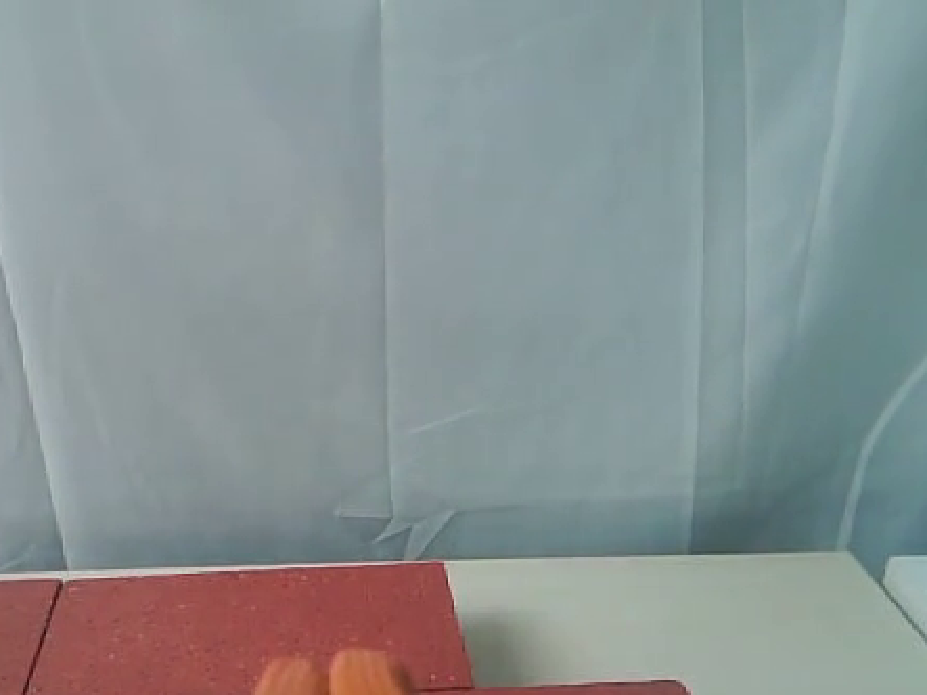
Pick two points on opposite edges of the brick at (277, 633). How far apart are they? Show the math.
True span ≈ 23.4 cm
Edges: (43, 645), (457, 624)
Span in the image = √((457 − 43)² + (645 − 624)²) = 415 px
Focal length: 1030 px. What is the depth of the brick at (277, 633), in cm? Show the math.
Depth = focal length × true span ÷ span in the image = 1030 × 23.4 ÷ 415 = 58.1 cm
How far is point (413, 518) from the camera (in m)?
0.760
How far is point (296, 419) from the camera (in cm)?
72.1
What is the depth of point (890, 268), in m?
0.670
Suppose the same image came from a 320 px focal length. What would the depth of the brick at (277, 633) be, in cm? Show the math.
Depth = focal length × true span ÷ span in the image = 320 × 23.4 ÷ 415 = 18.0 cm
